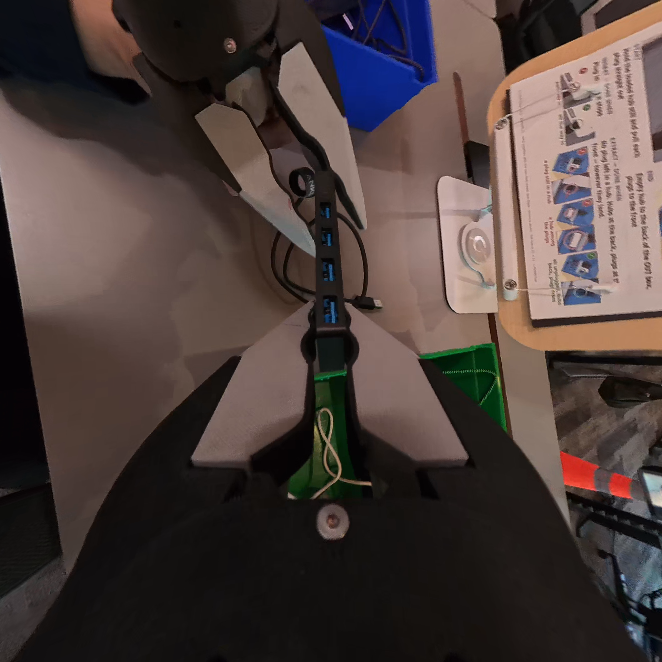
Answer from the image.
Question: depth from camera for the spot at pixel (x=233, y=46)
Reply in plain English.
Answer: It's roughly 14.1 cm from the lens.

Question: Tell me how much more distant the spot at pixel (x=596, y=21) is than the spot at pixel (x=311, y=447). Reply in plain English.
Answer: Around 49.7 cm deeper.

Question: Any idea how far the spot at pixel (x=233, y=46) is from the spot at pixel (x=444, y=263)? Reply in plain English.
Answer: Close to 37.8 cm.

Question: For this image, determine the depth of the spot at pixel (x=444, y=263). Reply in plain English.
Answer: About 44.0 cm from the camera.

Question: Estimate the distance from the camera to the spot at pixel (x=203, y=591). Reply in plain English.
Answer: It's about 4.2 cm away.

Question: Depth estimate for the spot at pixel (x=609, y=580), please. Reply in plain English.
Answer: Somewhere near 231.8 cm.

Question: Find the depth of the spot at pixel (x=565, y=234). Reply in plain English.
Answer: It's about 30.6 cm away.

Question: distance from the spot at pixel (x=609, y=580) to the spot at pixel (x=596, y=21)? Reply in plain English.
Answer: Approximately 369.0 cm.

